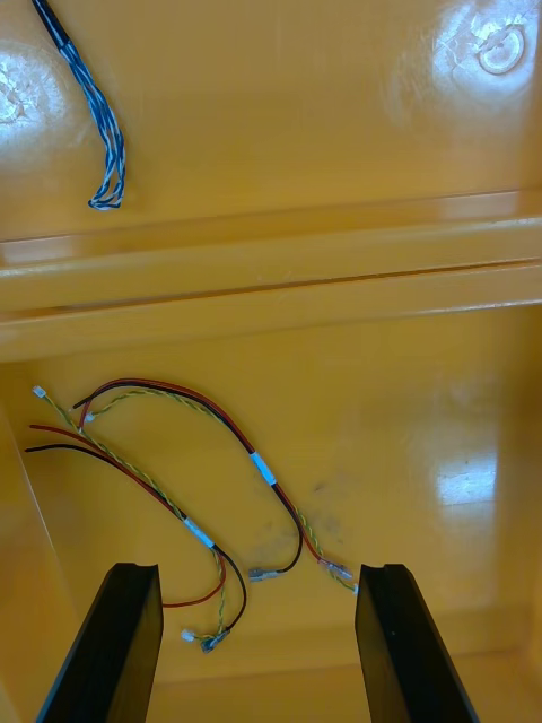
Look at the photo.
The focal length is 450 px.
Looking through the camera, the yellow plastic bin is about 15.1 cm away.
